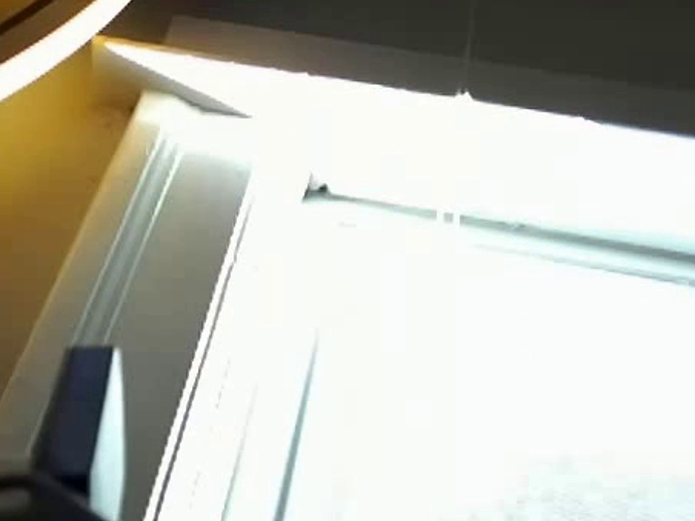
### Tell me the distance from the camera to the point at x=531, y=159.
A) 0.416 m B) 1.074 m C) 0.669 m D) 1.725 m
C

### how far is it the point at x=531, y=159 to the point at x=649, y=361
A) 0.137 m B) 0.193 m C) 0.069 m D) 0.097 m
A

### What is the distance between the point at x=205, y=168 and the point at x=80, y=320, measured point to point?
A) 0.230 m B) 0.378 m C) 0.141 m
C

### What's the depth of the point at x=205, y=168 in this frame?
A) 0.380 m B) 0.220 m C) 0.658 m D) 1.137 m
C

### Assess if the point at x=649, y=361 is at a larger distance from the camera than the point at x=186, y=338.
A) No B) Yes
B

